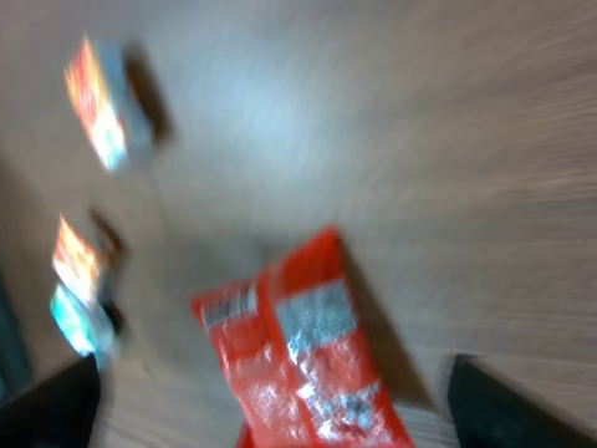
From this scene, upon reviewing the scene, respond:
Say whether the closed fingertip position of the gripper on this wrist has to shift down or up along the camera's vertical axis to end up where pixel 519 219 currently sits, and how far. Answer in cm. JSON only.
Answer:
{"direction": "up", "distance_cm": 3.7}

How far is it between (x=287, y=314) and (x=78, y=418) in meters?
0.161

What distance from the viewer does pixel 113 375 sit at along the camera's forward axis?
44.0 centimetres

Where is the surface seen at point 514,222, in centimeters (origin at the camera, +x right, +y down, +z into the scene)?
(10.4, -0.1, 20.1)

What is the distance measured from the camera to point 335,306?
0.238 metres

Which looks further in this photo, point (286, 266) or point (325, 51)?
point (286, 266)

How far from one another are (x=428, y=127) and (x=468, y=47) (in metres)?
0.039

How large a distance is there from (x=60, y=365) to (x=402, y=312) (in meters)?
0.470

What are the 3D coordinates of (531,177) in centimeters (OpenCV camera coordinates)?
(10.8, -2.2, 19.2)

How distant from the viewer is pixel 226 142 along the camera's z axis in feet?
0.893

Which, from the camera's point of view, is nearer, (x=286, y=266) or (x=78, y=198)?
(x=286, y=266)

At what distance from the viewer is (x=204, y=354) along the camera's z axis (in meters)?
0.348

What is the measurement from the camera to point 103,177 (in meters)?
0.348

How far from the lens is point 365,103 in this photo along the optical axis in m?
0.220

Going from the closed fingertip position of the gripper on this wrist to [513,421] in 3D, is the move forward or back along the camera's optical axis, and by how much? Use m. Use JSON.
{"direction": "back", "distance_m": 0.028}

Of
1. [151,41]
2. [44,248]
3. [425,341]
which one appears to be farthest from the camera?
[44,248]

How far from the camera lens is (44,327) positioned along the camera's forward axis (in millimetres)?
495

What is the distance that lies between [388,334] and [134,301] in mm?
247

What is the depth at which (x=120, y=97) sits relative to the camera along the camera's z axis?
27.5 cm

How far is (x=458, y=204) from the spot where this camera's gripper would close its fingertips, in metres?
0.153

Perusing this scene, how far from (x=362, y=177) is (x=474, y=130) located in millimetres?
62

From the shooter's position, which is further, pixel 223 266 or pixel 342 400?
pixel 223 266

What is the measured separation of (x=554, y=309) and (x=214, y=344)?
0.608ft

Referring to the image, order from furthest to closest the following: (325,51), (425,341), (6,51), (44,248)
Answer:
1. (44,248)
2. (6,51)
3. (425,341)
4. (325,51)

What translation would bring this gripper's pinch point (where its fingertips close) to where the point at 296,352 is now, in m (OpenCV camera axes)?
(0.004, 0.039, 0.138)

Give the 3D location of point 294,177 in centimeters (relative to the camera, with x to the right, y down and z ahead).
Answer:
(-0.3, -2.9, 25.4)

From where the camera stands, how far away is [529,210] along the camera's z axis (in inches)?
7.75
